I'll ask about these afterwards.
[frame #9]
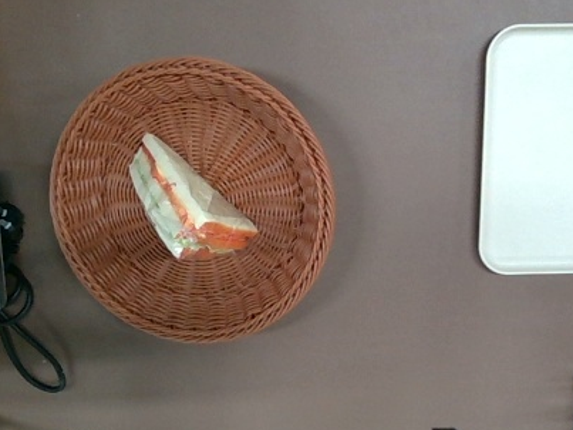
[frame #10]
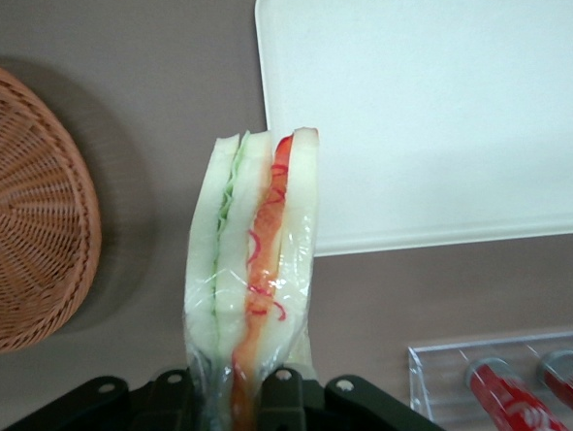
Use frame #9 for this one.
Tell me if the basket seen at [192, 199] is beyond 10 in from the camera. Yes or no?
yes
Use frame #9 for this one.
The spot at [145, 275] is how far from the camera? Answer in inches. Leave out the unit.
25.0
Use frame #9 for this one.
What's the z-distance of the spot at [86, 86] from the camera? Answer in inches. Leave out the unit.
24.5
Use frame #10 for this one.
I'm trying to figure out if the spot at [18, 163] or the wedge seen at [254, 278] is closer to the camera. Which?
wedge seen at [254, 278]
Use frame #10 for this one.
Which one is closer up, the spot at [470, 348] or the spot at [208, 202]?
spot at [208, 202]
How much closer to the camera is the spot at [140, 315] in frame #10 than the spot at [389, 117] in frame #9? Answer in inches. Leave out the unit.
6.6
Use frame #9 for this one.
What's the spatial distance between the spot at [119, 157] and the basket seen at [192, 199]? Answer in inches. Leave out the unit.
5.7
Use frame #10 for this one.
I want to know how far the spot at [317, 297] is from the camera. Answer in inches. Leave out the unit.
16.3
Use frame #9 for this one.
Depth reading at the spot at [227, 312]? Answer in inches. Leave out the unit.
24.4
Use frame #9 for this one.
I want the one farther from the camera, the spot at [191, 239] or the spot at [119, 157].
spot at [119, 157]
